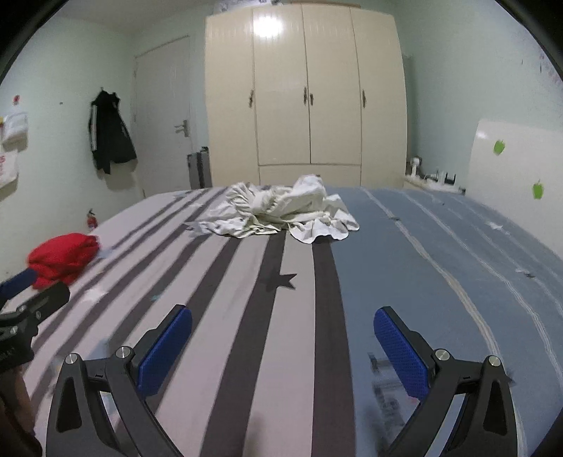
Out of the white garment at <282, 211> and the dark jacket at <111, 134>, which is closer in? the white garment
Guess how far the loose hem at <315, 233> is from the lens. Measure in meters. 0.503 m
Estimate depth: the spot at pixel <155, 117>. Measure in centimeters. 190.7 cm
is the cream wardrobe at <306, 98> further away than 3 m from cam no
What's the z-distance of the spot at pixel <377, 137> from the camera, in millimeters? 1379 mm
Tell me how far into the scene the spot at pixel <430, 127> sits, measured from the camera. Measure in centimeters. 132.6 cm
